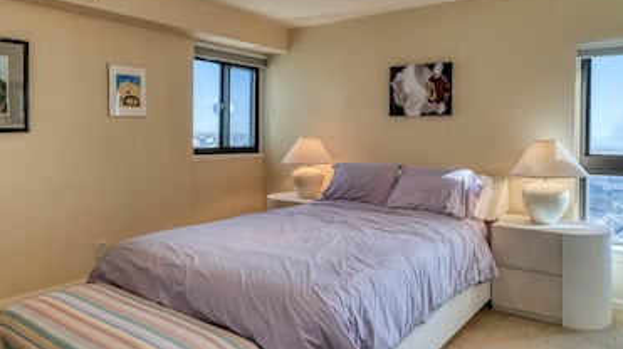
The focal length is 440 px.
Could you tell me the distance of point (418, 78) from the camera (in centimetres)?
369

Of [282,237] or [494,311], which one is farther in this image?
[494,311]

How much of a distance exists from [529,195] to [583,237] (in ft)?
1.39

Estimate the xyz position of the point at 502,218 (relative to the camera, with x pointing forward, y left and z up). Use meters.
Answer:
(3.02, -1.39, -0.32)

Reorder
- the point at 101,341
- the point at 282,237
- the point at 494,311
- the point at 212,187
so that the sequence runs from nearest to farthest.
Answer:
the point at 101,341 < the point at 282,237 < the point at 494,311 < the point at 212,187

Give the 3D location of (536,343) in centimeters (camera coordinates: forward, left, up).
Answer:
(247, -132, -98)

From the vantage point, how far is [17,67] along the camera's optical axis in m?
3.23

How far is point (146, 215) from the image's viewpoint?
3.99m

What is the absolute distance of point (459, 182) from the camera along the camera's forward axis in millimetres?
3062

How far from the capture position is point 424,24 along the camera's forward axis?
3640mm

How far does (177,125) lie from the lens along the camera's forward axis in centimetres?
410

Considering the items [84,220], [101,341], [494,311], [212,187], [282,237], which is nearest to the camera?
[101,341]

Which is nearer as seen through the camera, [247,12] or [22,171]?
[22,171]

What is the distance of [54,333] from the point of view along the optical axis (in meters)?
1.85

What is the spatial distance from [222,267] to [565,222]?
2.33 m

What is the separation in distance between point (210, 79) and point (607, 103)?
140 inches

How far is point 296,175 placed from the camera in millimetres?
4149

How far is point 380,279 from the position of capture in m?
1.92

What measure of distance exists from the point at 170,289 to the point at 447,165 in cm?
244

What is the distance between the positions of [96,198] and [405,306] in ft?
8.91

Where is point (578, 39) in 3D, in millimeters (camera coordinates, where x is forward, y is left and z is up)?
(2856, -1931, 974)

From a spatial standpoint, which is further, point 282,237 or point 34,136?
point 34,136

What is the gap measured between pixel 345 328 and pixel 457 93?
2498 mm
